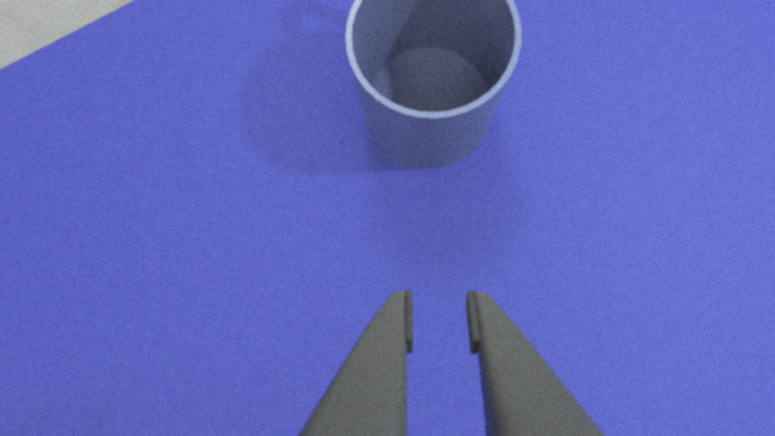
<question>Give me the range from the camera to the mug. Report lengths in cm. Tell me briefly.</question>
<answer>Depth: 35.2 cm.</answer>
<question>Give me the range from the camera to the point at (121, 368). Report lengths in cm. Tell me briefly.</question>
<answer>Depth: 33.5 cm.</answer>
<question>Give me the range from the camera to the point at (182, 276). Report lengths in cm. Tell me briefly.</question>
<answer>Depth: 34.2 cm.</answer>
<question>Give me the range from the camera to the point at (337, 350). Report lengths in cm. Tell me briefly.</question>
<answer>Depth: 33.0 cm.</answer>
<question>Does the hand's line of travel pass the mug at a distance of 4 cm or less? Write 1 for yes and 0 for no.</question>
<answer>0</answer>
